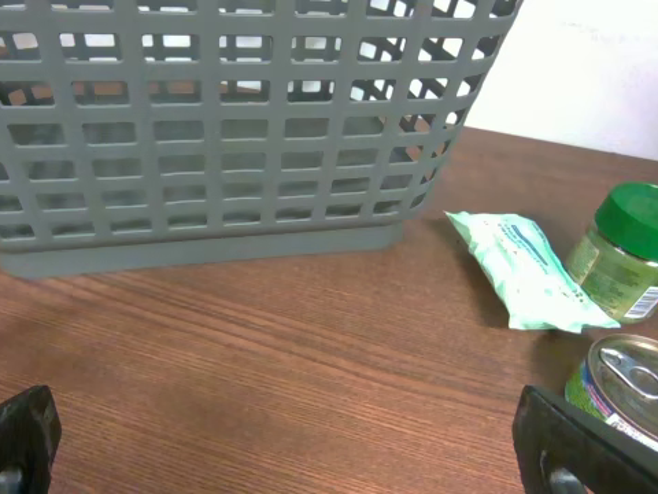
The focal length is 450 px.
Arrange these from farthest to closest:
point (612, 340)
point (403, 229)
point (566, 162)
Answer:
1. point (566, 162)
2. point (403, 229)
3. point (612, 340)

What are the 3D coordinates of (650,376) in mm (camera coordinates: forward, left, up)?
(272, -184, -74)

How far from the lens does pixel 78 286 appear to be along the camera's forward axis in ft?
0.991

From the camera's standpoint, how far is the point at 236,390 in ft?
0.854

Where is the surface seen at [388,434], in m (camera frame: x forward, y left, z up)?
(0.254, -0.033, -0.105)

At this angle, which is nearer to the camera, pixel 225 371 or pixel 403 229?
pixel 225 371

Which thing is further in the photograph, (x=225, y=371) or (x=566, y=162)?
(x=566, y=162)

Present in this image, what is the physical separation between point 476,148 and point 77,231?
448mm

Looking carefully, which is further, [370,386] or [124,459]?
[370,386]

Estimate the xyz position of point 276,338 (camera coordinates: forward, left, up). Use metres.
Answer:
(0.294, 0.036, -0.060)

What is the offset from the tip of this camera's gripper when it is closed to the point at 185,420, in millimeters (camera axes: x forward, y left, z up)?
(146, 71, -62)

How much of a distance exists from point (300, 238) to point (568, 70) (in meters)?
0.406

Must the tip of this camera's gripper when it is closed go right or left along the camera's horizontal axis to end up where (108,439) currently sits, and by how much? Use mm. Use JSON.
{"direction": "left", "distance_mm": 108}

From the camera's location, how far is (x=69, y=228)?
27.7 centimetres

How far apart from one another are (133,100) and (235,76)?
5.4 cm

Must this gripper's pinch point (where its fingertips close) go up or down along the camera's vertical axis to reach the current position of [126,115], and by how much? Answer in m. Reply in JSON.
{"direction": "up", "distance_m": 0.105}

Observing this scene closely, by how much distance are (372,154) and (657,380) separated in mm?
212

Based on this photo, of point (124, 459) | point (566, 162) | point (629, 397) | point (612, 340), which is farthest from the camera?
point (566, 162)

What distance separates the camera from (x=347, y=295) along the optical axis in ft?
1.089

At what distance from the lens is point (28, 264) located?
0.291 metres

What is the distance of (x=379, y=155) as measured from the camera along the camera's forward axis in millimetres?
292

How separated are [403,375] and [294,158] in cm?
15.3

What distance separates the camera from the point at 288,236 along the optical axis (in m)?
0.338

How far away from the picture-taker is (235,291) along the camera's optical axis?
0.320 meters

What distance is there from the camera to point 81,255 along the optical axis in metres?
0.297

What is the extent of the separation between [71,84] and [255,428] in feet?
0.671

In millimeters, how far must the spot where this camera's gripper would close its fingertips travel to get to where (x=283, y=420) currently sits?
170
